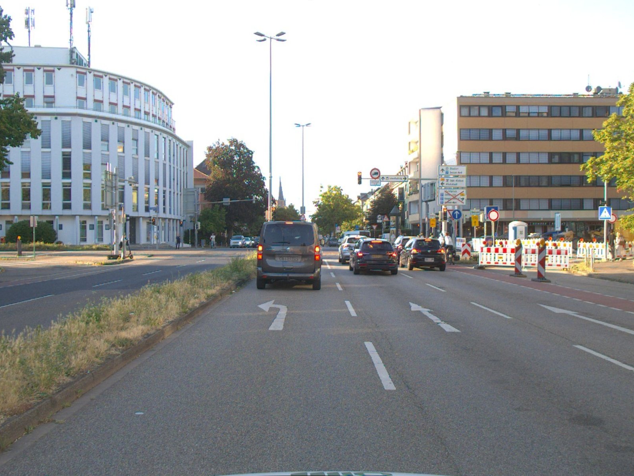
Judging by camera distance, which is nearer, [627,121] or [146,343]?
[146,343]

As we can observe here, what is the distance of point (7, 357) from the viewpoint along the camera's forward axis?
20.8 ft

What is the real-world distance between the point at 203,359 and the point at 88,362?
1698 millimetres

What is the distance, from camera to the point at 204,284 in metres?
16.4

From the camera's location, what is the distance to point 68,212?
78.1 meters

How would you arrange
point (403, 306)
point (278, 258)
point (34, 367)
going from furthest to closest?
point (278, 258)
point (403, 306)
point (34, 367)

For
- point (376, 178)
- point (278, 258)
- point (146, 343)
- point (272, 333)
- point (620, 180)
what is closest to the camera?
point (146, 343)

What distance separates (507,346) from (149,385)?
5130 mm

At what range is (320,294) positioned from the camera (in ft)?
55.8

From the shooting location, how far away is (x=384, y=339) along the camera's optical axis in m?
9.53

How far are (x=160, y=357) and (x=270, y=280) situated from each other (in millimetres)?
10223

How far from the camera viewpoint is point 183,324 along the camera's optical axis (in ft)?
35.3

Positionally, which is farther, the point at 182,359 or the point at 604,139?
the point at 604,139

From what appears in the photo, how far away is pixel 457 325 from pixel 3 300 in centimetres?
1109

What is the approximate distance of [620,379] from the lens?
711cm

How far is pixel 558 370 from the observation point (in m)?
7.55

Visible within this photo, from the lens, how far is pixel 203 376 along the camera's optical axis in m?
6.92

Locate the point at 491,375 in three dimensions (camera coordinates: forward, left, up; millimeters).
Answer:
(7157, -1944, -1462)

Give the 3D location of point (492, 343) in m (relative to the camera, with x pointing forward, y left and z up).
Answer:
(9.41, -2.56, -1.47)

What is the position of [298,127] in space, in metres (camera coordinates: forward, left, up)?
(78.35, 2.26, 12.95)

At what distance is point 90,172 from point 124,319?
7458 cm

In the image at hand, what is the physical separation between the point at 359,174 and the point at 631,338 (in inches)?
1354

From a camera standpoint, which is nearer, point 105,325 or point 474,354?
point 474,354
